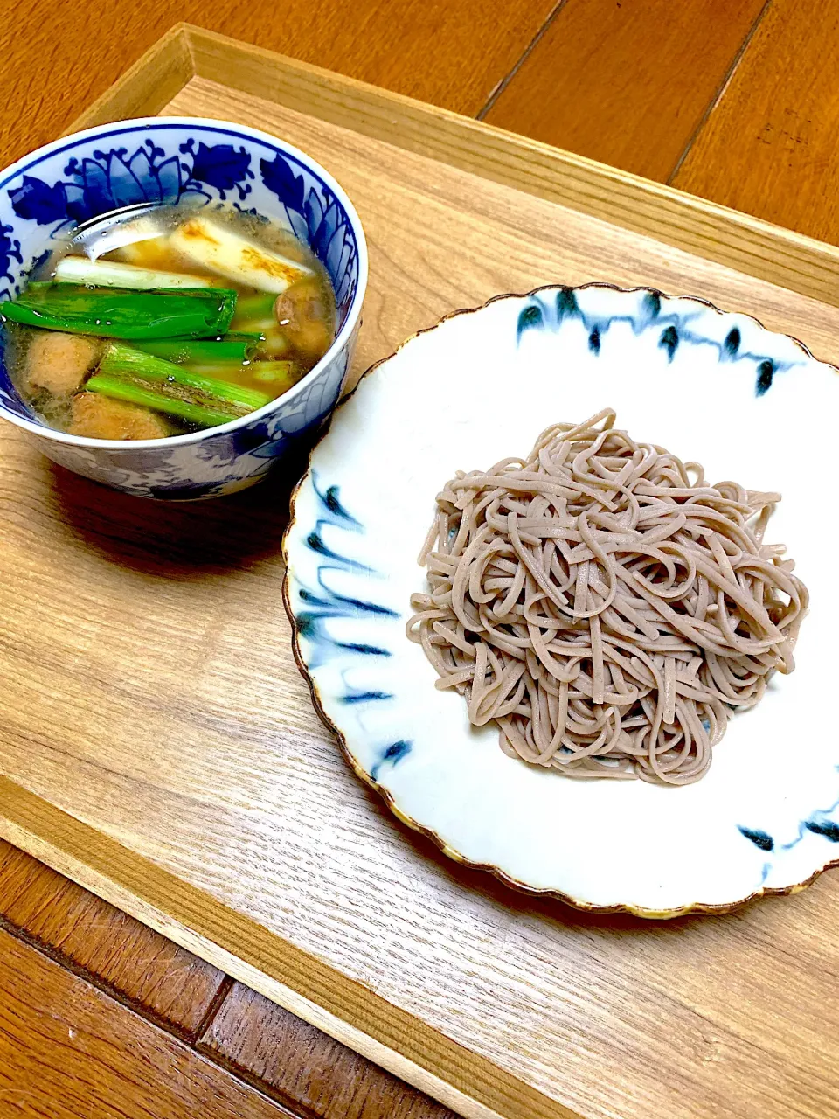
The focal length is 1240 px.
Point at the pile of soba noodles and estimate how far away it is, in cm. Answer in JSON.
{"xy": [606, 603], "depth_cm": 45.1}
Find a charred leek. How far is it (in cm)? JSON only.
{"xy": [172, 387], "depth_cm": 45.5}
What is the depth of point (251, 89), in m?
0.590
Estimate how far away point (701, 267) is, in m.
0.536
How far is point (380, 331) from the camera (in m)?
0.523
